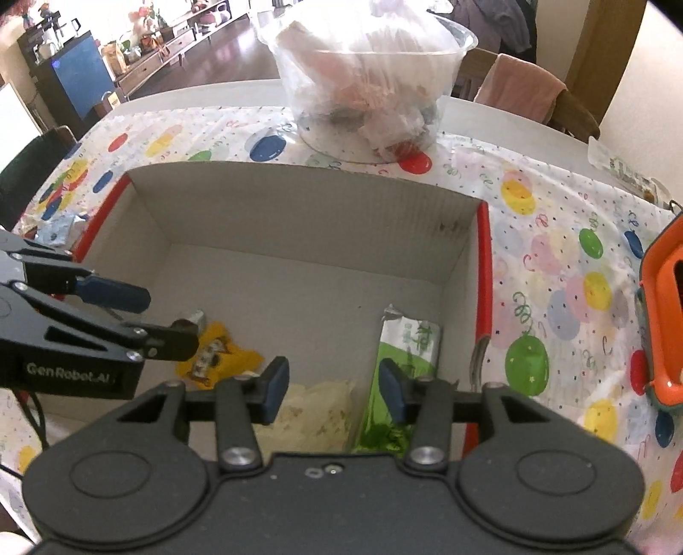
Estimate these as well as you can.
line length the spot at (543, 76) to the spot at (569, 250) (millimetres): 421
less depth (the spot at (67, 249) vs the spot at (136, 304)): spot at (136, 304)
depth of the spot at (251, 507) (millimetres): 43
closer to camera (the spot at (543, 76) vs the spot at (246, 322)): spot at (246, 322)
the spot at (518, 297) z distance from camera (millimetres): 254
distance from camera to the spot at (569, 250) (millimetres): 275
